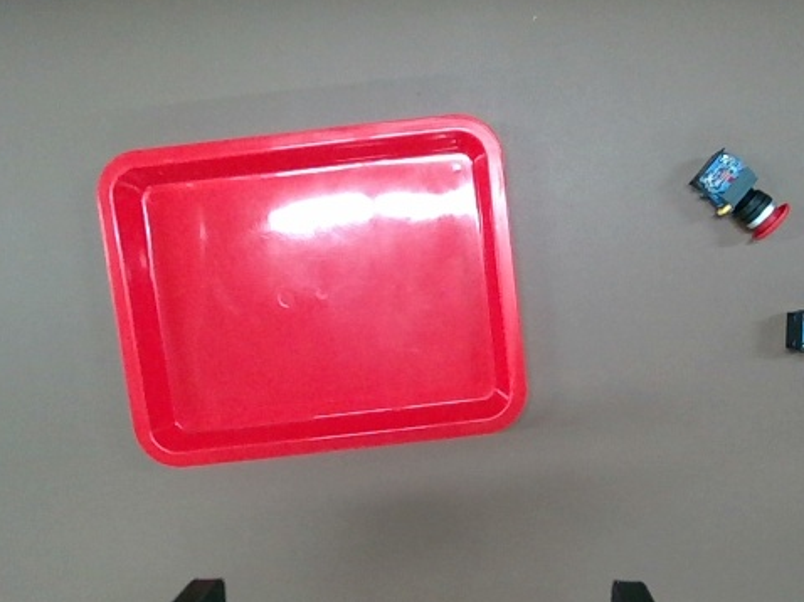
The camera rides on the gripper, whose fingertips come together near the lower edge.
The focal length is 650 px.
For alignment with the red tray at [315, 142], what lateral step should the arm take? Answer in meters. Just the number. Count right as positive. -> -0.108
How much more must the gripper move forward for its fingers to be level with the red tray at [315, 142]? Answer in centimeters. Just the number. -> 37.8
